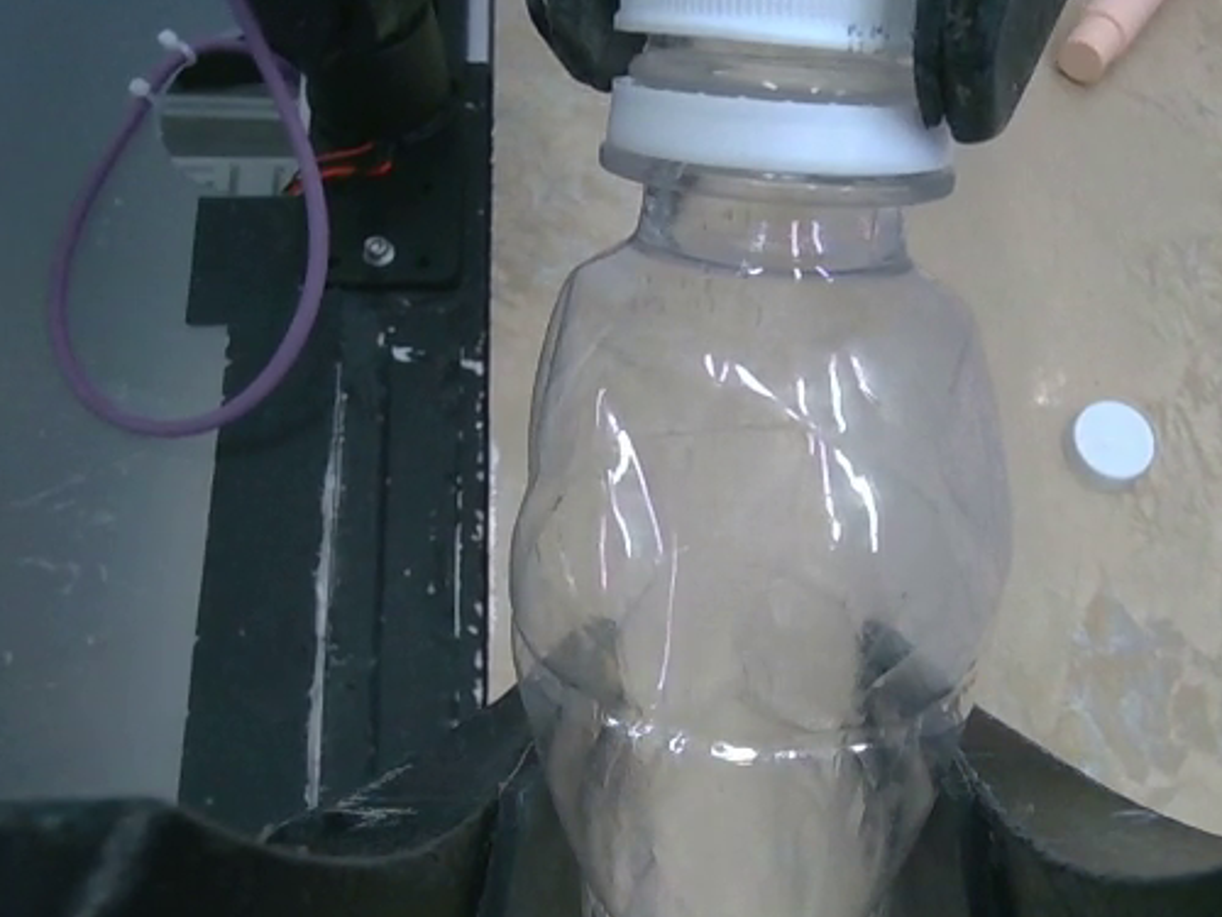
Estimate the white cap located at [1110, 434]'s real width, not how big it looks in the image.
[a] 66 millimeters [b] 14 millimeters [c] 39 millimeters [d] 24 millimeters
c
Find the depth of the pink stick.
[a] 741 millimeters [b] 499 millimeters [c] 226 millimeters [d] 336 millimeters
b
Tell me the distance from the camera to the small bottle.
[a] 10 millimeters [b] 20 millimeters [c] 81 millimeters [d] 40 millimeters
c
